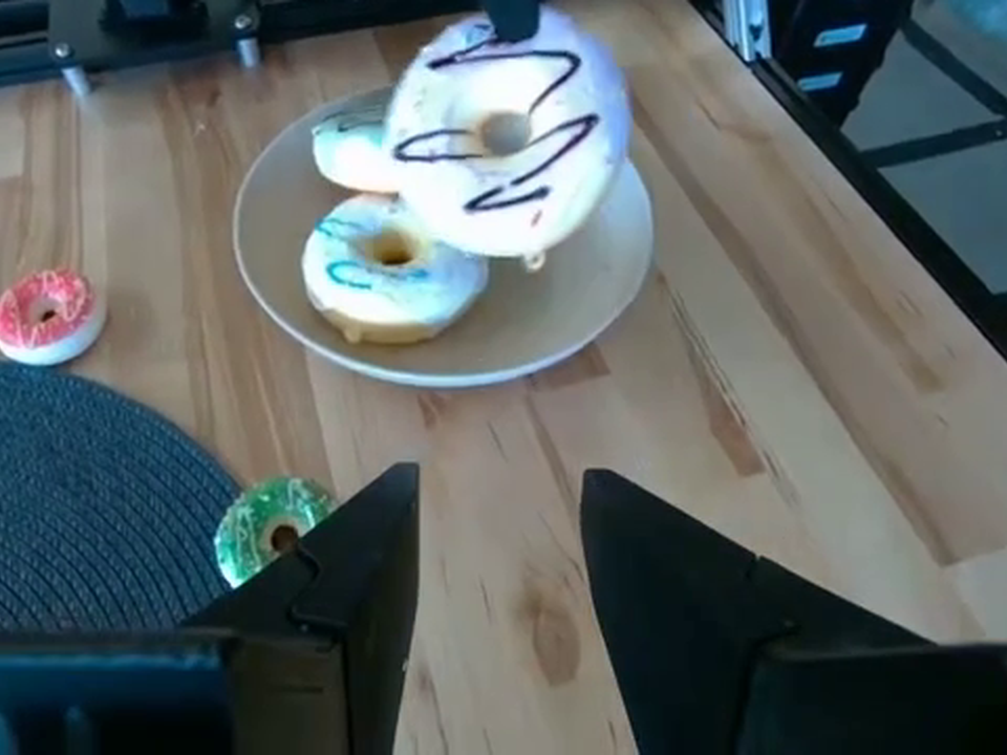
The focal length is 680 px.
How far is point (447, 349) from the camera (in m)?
0.304
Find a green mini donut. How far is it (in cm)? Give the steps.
Location: (277, 510)
Endpoints: (217, 557), (316, 483)
Size in the image = √((316 − 217)² + (557 − 483)²) = 124 px
Real size ≈ 4.5 cm
Distance = focal length × real size / size in the image = 680 × 4.5 / 124 = 24.7 cm
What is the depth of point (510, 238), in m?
0.235
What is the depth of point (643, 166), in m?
0.394
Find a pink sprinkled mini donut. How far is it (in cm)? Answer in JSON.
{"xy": [51, 313], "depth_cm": 31.8}
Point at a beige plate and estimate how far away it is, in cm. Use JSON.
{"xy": [544, 311], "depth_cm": 31.9}
